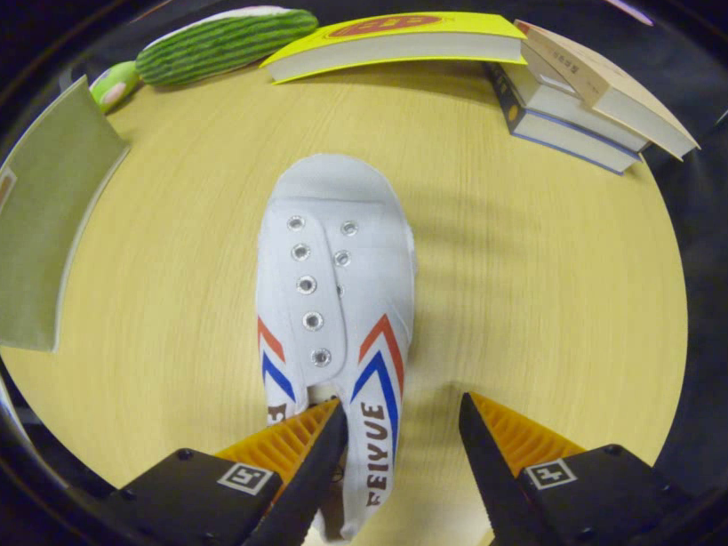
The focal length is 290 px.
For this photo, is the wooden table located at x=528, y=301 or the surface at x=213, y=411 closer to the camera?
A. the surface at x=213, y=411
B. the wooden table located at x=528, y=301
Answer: A. the surface at x=213, y=411
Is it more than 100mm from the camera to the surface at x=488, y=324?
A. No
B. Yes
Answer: B. Yes
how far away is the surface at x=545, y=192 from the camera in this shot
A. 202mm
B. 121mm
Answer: A. 202mm
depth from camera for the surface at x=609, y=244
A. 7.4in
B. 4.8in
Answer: A. 7.4in
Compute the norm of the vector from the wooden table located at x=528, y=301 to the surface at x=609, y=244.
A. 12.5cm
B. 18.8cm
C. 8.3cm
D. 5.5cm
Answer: A. 12.5cm
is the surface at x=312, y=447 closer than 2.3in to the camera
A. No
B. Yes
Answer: A. No
